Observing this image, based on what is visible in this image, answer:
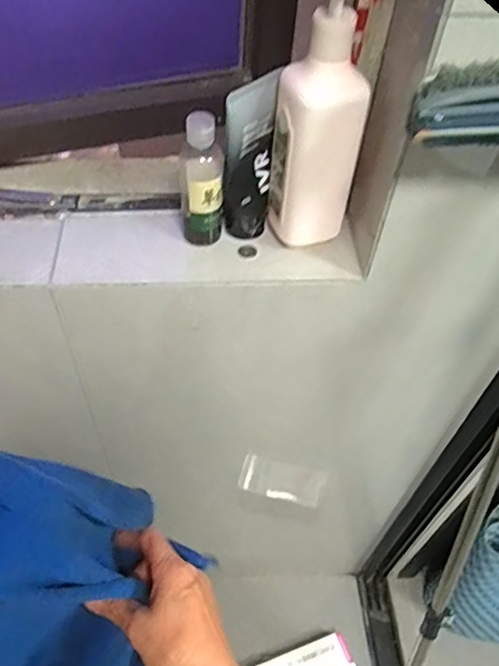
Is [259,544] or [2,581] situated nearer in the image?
[2,581]

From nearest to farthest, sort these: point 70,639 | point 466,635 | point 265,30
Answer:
point 70,639 → point 265,30 → point 466,635

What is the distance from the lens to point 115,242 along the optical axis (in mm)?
553

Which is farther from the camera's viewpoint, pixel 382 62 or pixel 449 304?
pixel 449 304

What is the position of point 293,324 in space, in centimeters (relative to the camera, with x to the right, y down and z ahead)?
(4.5, -0.8, 58.0)

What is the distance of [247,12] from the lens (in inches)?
25.47

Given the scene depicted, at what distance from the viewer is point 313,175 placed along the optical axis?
1.580 ft

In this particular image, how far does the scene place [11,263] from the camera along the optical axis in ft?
1.71

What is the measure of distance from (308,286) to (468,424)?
1.187 ft

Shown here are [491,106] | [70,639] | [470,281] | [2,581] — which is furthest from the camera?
[470,281]

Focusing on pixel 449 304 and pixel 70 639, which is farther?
pixel 449 304

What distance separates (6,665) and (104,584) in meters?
0.13

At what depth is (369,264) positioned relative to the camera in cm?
51.9

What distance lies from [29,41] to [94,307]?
0.52 metres

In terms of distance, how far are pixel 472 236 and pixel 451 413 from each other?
12.75 inches

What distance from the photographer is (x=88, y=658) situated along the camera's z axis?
1.488 feet

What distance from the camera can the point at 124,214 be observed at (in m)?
0.58

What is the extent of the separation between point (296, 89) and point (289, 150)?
0.05 meters

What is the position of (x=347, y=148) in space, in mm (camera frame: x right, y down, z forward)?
(81, -153, 471)

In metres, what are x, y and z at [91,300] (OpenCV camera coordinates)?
(-0.150, -0.030, 0.523)

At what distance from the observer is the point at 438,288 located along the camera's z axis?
0.54 meters

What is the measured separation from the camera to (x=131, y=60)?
89.1 cm

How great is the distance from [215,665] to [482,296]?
416mm
